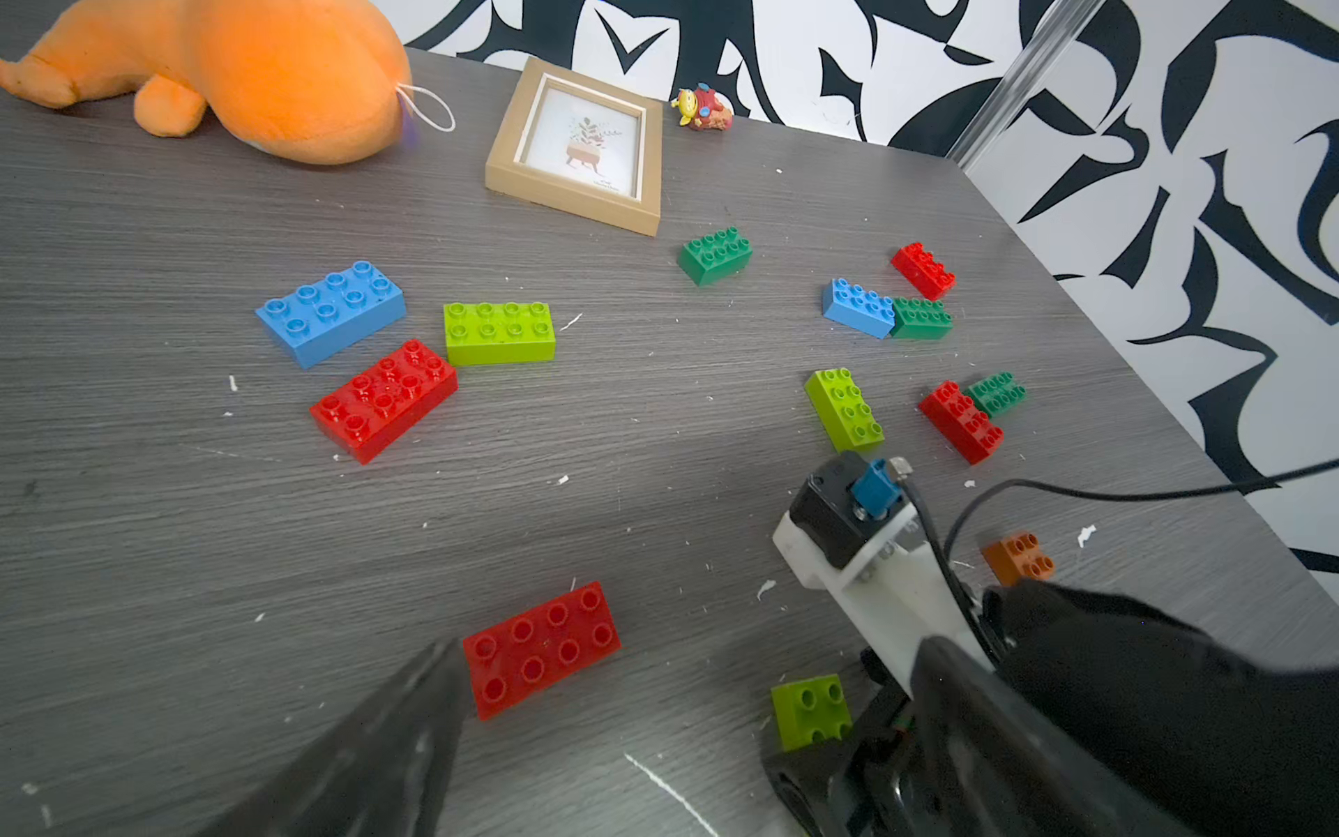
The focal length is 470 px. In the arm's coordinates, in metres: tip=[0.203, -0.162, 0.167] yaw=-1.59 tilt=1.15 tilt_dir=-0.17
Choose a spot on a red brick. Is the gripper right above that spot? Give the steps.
Red brick: at (542, 646)
Where the gripper would land: (575, 734)
Offset right in the image ≈ -0.022 m
Offset up in the image ≈ 0.029 m
Image right, in the arm's axes = (cos(yaw), sin(yaw)) = (cos(-1.59), sin(-1.59)) = (-0.019, -1.000)
Image up, in the arm's axes = (-sin(yaw), cos(yaw)) = (1.000, -0.019)
Move = offset right × image right + offset up × image up = -0.022 × (-0.019, -1.000) + 0.029 × (1.000, -0.019) = (0.029, 0.021) m
Goal = tip + move = (0.203, -0.162) + (0.029, 0.021) = (0.232, -0.141) m
Distance to move = √(0.029² + 0.021²) = 0.036 m
Lined up (within 0.02 m)? 0.036 ≥ 0.02, so no
